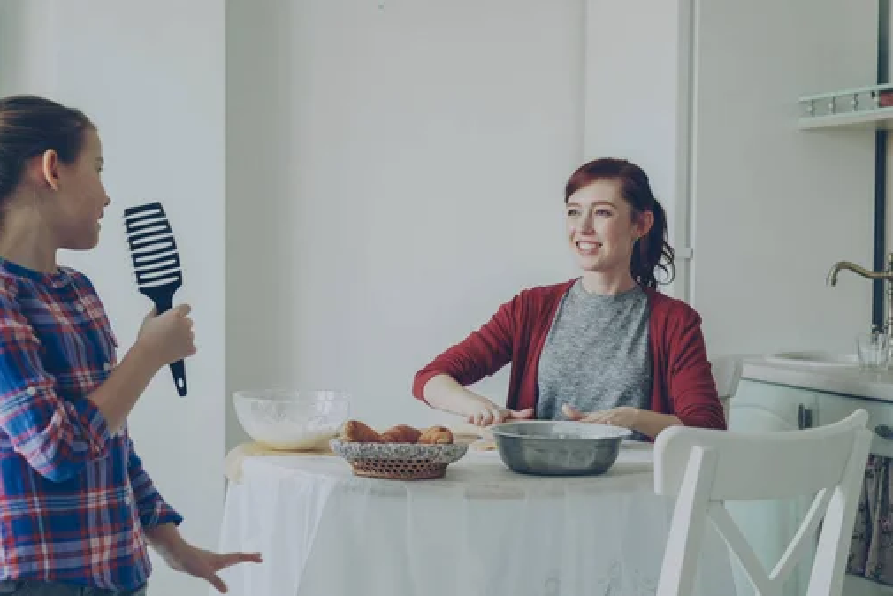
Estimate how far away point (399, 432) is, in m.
1.928
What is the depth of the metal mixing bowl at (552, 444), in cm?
186.6
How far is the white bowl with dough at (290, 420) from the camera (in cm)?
206.8
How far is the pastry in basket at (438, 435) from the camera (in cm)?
193.2
